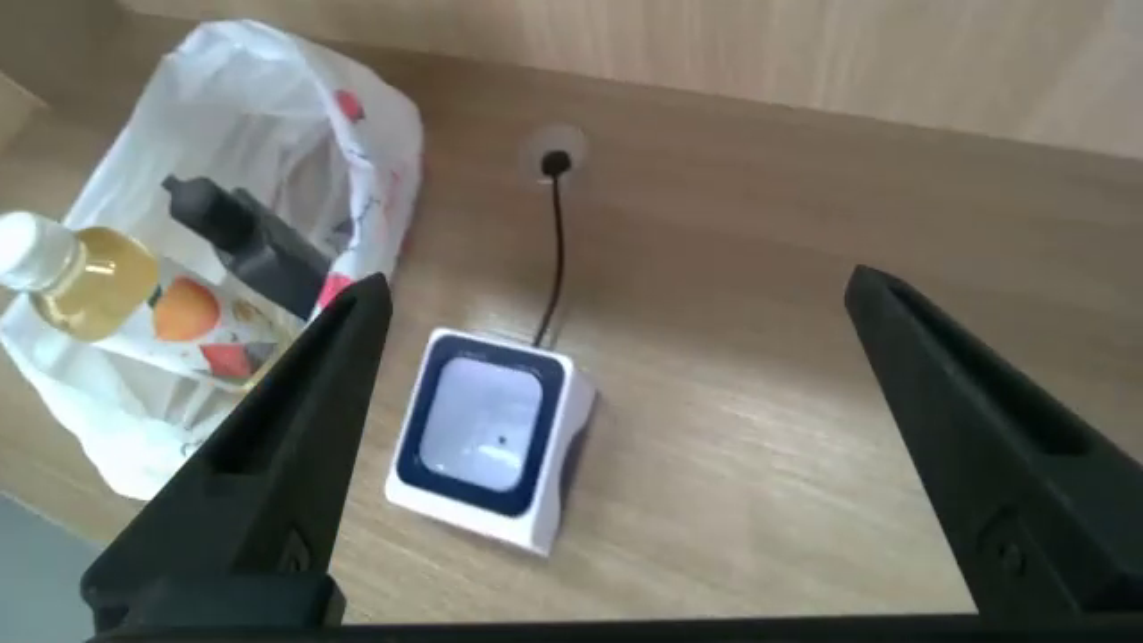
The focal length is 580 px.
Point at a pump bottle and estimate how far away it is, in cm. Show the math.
Position in the image: (250, 242)
Edges: (224, 264), (267, 209)
Apparent size = √((267 - 224)² + (264 - 209)²) = 70 px
Actual size ≈ 4.6 cm
Distance from the camera = focal length × actual size / apparent size = 580 × 4.6 / 70 = 38.1 cm
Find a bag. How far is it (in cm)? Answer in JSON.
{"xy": [108, 429], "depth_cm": 37.5}
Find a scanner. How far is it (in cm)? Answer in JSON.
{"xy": [486, 429], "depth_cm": 33.5}
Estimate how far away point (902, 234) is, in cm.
40.1
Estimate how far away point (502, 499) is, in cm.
32.1
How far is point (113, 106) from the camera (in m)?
0.609
